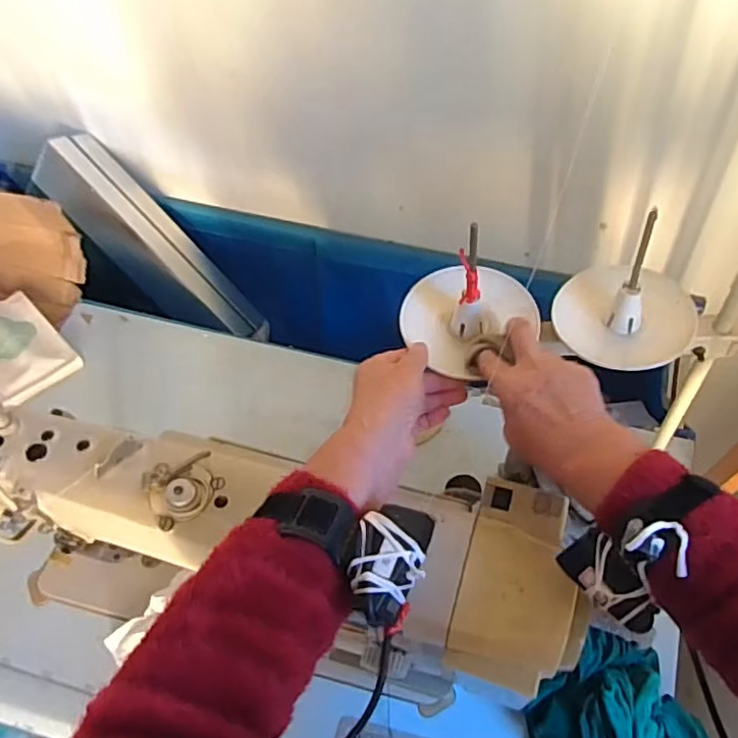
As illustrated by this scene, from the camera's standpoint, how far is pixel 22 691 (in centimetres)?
65.7

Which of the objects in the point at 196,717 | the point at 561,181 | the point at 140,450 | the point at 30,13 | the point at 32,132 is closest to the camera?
the point at 196,717

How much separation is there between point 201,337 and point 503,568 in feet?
1.90

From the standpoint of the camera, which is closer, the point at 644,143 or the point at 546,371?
the point at 546,371

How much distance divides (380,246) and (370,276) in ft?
0.23

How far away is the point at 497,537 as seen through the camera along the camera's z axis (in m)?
0.46

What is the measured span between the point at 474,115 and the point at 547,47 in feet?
0.41

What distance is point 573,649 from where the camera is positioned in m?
0.43

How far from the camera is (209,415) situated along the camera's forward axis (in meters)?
0.83

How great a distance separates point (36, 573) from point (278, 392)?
34.6cm

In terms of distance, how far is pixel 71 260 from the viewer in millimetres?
961

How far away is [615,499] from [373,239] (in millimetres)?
720

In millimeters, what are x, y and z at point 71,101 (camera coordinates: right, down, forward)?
(-435, -388, 1046)

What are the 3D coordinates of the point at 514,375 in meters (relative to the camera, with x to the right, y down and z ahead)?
(0.110, 0.007, 0.444)

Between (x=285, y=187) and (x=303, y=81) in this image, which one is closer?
(x=303, y=81)

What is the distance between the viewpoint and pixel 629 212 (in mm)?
821

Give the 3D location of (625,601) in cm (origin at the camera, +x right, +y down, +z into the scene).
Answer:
(17.0, 15.4, 36.4)

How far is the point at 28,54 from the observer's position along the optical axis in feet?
3.33

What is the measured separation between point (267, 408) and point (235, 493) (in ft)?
1.05

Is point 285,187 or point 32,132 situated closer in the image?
point 285,187

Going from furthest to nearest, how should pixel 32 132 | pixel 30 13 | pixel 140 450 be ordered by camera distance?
1. pixel 32 132
2. pixel 30 13
3. pixel 140 450

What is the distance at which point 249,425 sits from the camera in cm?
81.8

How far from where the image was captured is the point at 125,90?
3.292 feet
